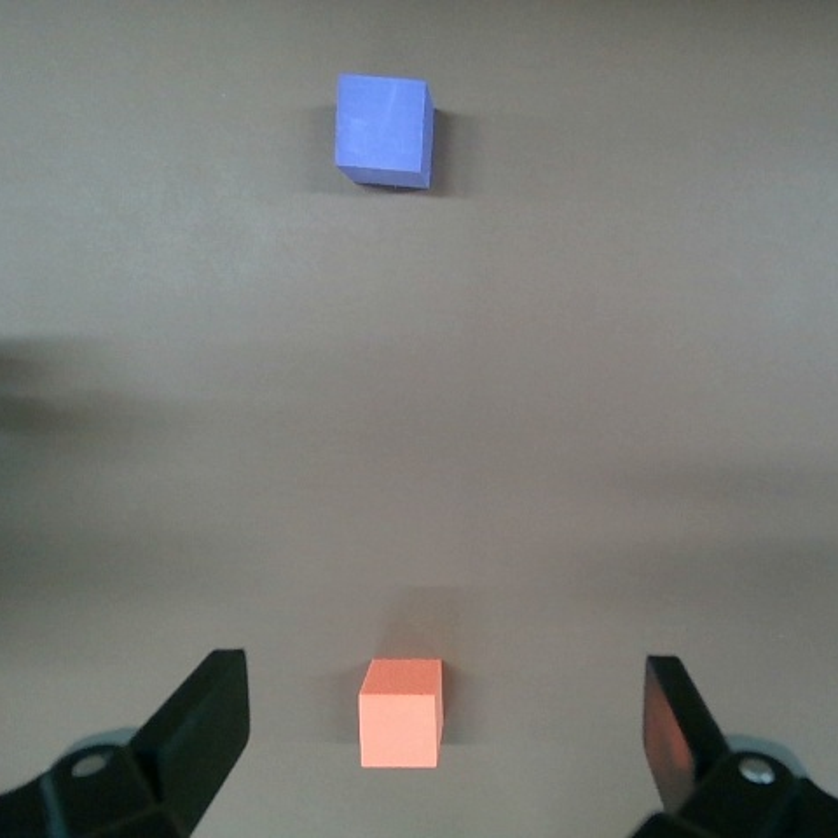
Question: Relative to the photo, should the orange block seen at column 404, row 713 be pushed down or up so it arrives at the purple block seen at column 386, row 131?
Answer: up

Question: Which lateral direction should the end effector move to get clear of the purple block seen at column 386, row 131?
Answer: right

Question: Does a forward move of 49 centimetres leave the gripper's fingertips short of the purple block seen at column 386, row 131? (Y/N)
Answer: N

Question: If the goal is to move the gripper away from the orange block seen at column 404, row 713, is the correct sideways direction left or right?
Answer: right

